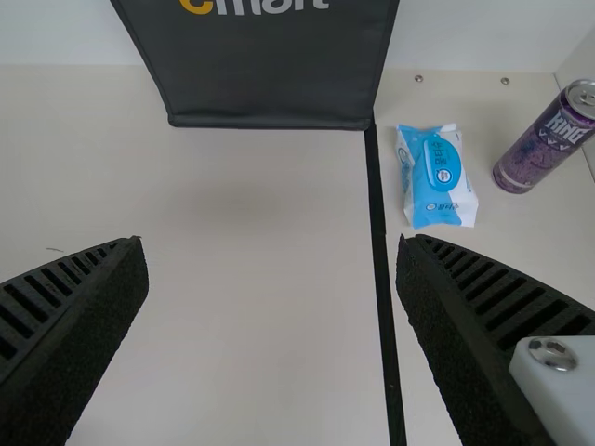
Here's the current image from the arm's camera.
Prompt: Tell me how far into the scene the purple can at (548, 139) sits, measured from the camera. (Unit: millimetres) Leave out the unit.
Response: 404

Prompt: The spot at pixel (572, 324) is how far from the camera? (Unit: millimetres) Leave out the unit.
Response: 72

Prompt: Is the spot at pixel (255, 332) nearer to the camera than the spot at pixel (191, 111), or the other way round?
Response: spot at pixel (255, 332)

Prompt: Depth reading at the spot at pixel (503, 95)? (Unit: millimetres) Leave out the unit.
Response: 573

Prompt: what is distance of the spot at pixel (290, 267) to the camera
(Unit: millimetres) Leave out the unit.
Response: 449

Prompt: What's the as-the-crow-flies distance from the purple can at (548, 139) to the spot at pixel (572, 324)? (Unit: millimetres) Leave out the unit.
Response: 417

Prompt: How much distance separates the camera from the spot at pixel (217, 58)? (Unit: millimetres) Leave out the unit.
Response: 426

